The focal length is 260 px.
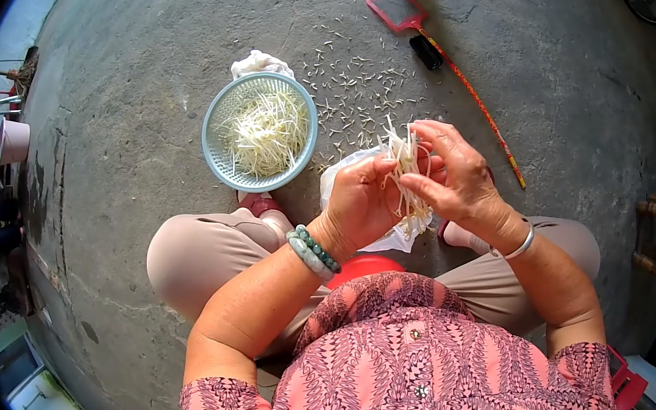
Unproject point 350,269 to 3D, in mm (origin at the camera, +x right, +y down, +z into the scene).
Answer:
(55, 164, 648)

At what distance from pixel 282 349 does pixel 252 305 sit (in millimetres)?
140

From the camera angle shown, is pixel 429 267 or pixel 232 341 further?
pixel 429 267

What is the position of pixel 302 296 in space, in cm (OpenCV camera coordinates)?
(-2.9, 9.9, 27.0)

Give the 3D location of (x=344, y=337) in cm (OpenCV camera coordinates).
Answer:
(1.4, 13.3, 23.7)

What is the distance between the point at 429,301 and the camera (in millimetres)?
336

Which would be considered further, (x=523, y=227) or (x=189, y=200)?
(x=189, y=200)

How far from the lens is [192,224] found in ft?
0.942

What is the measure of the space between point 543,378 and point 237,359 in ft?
1.033

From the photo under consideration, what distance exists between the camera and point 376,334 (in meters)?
0.238

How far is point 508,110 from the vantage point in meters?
0.628

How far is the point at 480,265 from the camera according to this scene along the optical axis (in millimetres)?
396

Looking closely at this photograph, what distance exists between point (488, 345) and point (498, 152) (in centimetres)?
64.4

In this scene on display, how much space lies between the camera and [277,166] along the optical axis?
2.127 feet

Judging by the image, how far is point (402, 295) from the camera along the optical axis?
33.1 cm

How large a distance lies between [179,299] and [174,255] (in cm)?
5.2

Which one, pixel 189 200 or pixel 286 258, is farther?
pixel 189 200

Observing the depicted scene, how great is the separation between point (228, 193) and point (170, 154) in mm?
263

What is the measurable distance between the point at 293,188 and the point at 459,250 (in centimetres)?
50.7

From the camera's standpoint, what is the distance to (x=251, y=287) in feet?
0.830

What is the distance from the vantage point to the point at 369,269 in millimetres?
651
